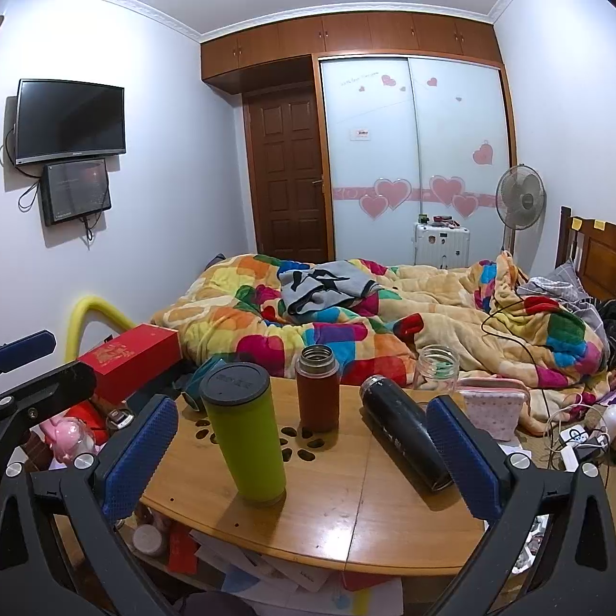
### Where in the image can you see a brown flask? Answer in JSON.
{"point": [317, 388]}

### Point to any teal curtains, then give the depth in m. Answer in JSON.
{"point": null, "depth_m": null}

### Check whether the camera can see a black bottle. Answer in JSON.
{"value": true}

